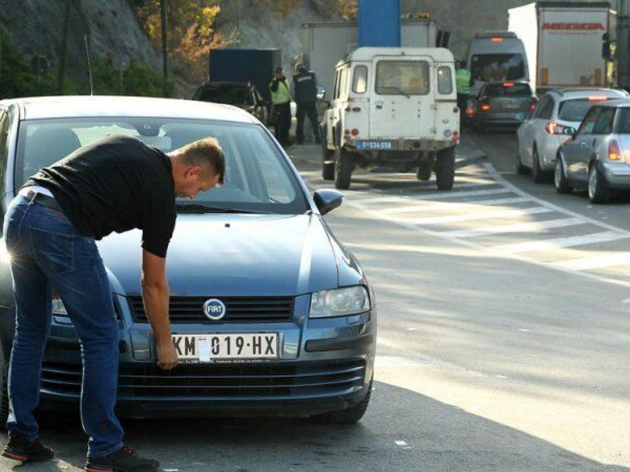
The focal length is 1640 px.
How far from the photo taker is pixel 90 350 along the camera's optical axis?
20.6ft

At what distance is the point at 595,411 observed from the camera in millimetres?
8297

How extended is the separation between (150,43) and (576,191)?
51272 mm

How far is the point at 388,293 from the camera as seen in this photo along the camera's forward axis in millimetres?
13219

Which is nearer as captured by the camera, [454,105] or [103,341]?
[103,341]

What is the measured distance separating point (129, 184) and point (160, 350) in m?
0.75

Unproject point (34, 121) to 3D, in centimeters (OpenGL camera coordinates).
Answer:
(-143, 58, -833)

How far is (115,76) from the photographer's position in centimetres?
6153

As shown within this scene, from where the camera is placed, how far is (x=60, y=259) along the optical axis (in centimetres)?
623

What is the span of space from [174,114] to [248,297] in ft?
6.35

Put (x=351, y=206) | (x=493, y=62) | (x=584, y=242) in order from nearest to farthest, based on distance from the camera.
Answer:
(x=584, y=242), (x=351, y=206), (x=493, y=62)

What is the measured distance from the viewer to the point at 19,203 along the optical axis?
6.34 m

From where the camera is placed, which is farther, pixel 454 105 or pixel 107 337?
pixel 454 105

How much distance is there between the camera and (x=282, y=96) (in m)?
40.7

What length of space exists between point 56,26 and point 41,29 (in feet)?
3.82

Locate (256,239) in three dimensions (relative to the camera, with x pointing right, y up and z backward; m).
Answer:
(-0.27, -0.02, -7.50)

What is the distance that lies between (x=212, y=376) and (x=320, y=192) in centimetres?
198

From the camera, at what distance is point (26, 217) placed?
20.6 feet

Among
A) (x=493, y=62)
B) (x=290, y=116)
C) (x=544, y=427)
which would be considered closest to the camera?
(x=544, y=427)

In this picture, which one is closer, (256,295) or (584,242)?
(256,295)

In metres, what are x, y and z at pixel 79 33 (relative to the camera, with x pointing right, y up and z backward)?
(-9.25, 7.97, -64.44)

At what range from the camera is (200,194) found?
8.24 metres

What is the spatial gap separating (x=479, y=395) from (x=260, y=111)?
36050 millimetres
